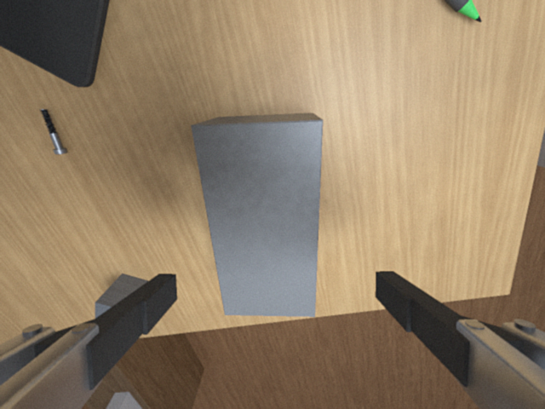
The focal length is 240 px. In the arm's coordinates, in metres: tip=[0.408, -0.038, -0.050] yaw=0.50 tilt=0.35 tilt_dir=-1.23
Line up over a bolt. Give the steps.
Bolt: pixel (53, 134)
Where the gripper would land: (278, 242)
Error right in the picture ≈ -0.190 m
Error up in the picture ≈ 0.066 m
Picture right, in the arm's axes = (cos(yaw), sin(yaw)) = (cos(0.50), sin(0.50)) = (0.878, 0.479)
Picture up, in the arm's axes = (-sin(yaw), cos(yaw)) = (-0.479, 0.878)
Move = error right * picture right + error up * picture up = -0.190 * (0.878, 0.479) + 0.066 * (-0.479, 0.878) = (-0.198, -0.033) m
New position = tip + move = (0.408, -0.038) + (-0.198, -0.033) = (0.210, -0.071) m
Distance to move = sqrt((-0.198)^2 + (-0.033)^2) = 0.201 m
Lined up already (within 0.02 m)? 0.201 >= 0.02, so no
